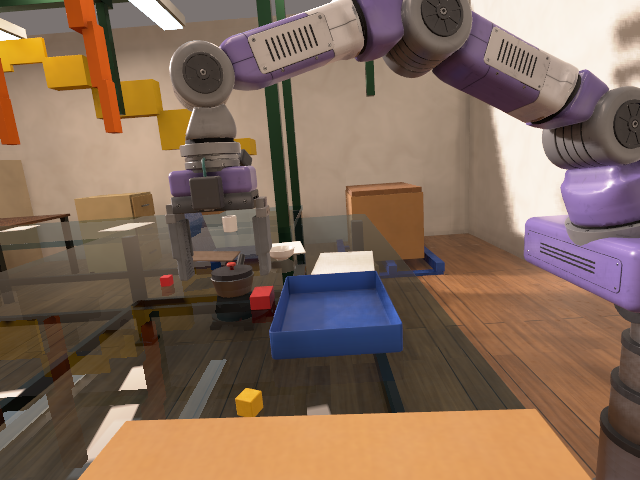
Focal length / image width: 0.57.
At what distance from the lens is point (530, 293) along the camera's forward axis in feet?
9.693

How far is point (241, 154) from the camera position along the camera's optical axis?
20.50 inches

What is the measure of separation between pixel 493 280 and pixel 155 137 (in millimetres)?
4516

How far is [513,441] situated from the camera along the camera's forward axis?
28.1cm

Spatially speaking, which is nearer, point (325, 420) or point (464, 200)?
point (325, 420)

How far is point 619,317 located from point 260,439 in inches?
116.33

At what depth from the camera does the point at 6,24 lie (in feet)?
10.015

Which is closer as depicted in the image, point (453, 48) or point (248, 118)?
point (453, 48)

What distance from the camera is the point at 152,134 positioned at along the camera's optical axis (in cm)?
507.0

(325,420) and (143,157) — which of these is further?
(143,157)

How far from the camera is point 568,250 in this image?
0.644 meters

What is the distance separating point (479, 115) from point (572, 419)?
13.115 ft

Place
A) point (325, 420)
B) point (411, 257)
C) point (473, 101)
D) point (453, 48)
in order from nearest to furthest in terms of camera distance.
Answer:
point (325, 420), point (453, 48), point (411, 257), point (473, 101)

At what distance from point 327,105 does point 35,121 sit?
3943mm

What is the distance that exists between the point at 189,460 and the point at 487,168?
489.6cm

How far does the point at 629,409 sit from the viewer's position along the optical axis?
69.4 cm

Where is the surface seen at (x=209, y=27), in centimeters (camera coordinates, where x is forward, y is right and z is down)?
(479.7, -141.7, -272.6)

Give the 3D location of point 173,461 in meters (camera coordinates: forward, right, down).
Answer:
(0.285, -0.112, 0.169)

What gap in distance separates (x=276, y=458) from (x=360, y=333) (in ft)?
1.310

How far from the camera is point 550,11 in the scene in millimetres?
3152

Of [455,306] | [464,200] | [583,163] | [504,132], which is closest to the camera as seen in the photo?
[583,163]

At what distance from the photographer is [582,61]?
2814 mm

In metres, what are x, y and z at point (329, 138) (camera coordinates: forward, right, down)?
(5.065, 0.129, -1.375)
